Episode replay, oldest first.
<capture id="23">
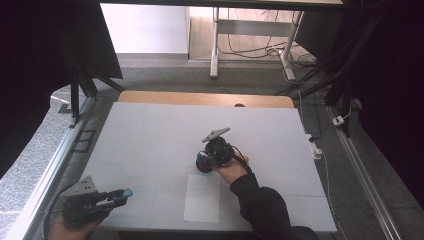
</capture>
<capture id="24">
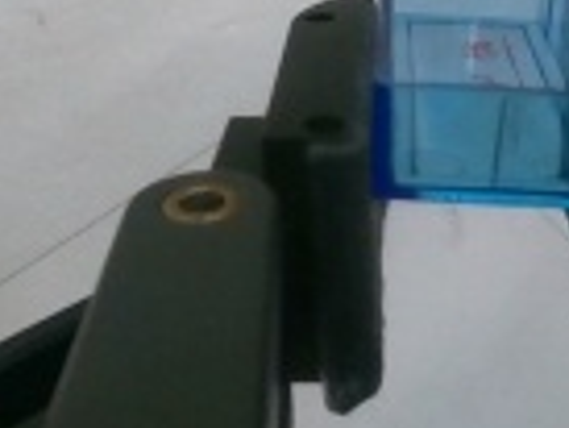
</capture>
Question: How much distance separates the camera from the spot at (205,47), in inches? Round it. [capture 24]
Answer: 8 in

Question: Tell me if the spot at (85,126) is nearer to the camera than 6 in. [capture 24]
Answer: no

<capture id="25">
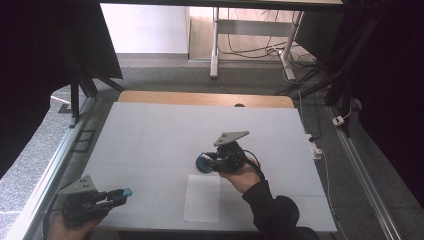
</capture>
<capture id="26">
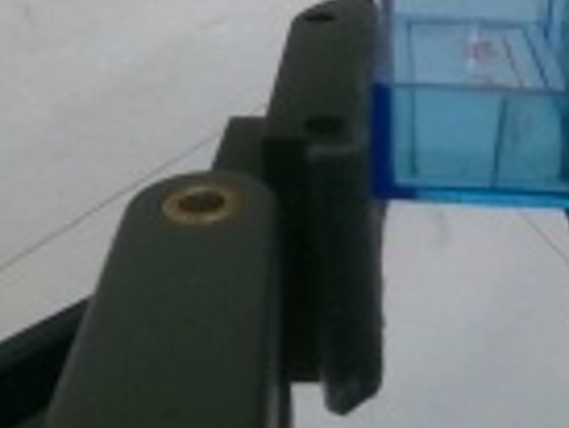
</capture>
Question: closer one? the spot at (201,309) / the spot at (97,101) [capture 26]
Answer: the spot at (201,309)

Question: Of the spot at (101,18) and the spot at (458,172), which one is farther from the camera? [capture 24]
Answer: the spot at (101,18)

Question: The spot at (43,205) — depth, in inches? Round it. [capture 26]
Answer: 8 in

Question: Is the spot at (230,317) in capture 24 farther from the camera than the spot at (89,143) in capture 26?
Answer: no

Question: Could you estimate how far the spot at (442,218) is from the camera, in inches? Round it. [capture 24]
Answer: 8 in

